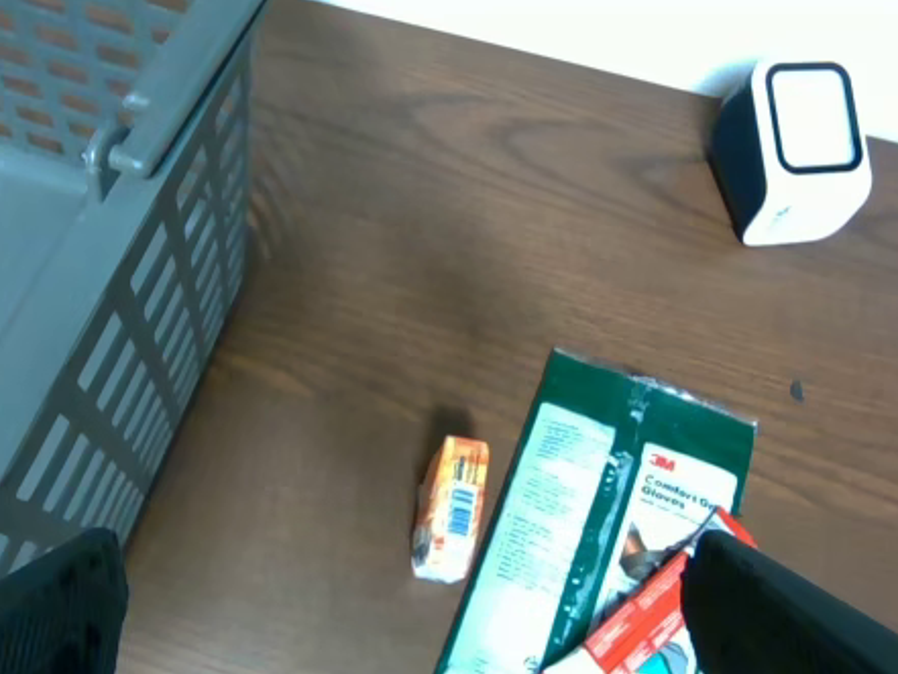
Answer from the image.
- the orange box at <451, 495> real-world length: 7.7 centimetres
- sensor-to-orange box at <451, 495> distance: 36.3 centimetres
- the orange box at <451, 495> real width: 3.5 centimetres
